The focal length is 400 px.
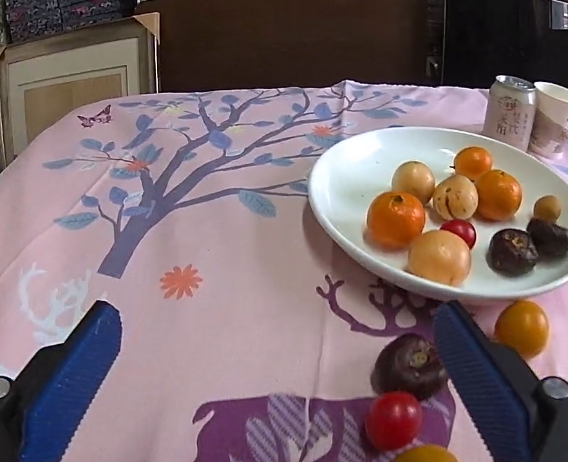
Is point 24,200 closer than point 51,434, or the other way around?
point 51,434

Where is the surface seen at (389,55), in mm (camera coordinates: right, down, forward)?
(323, -524, 1086)

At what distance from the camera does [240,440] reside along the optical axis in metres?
0.19

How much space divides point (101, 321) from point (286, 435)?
0.442ft

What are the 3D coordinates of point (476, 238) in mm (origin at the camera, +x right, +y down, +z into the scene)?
(161, 9, 304)

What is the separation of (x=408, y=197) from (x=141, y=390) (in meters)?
0.22

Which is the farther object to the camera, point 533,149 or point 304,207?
point 533,149

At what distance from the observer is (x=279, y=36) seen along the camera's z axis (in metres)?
1.07

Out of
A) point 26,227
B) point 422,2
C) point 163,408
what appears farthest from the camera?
point 422,2

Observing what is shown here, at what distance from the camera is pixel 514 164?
36.7cm

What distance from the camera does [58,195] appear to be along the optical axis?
37.3 centimetres

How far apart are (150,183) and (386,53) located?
956mm

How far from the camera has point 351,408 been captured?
0.660 ft

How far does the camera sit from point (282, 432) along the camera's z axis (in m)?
0.19

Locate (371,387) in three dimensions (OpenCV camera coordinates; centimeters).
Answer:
(5.0, 9.0, 21.1)

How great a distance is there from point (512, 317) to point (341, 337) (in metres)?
0.11

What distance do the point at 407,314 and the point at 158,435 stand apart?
0.567ft

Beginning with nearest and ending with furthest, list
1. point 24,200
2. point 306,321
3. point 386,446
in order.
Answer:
1. point 386,446
2. point 306,321
3. point 24,200

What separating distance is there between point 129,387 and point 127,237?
15.0cm

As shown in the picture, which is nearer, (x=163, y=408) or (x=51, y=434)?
(x=51, y=434)

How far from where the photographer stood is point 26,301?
0.821ft

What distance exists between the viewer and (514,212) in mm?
304

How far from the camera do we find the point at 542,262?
0.878 feet
